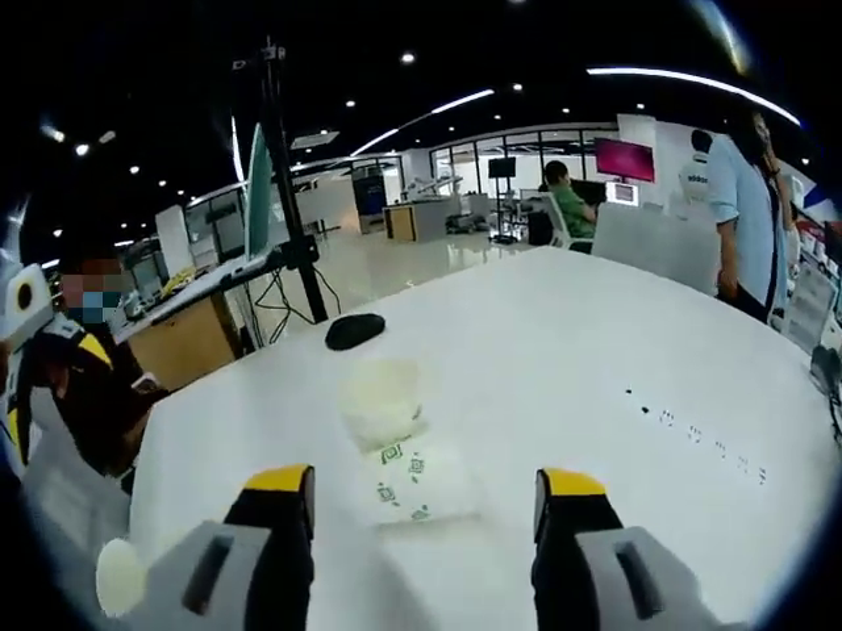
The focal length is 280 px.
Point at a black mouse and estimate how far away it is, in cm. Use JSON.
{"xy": [349, 331], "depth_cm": 42.5}
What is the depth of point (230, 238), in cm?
481.9
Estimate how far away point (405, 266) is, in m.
3.449
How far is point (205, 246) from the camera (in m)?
4.570
